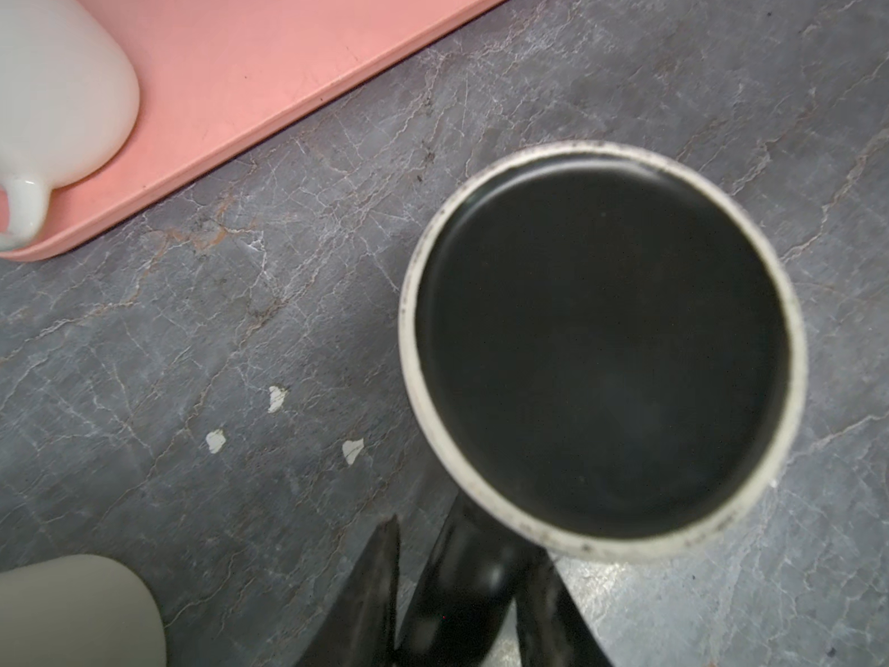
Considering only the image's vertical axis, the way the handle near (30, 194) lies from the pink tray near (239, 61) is down.
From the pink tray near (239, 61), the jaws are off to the right as seen in the photo.
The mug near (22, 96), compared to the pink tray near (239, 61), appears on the left side in the image.
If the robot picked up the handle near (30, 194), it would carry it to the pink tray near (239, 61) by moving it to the right in the frame.
